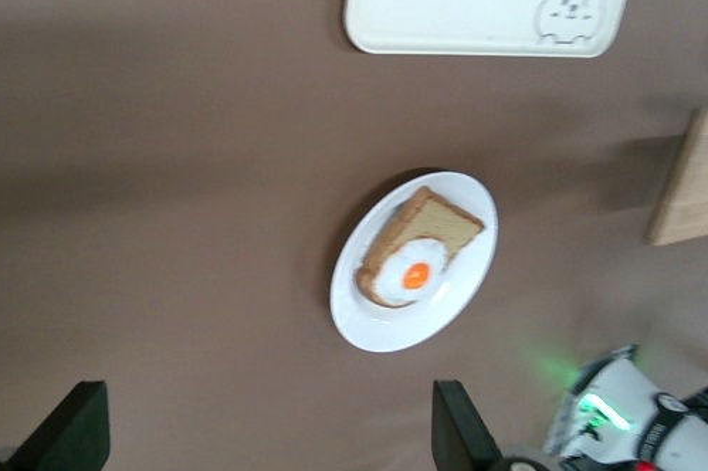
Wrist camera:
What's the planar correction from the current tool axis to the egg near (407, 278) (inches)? 4.7 in right, then 3.0 in down
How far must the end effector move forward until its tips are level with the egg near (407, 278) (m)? 0.426 m
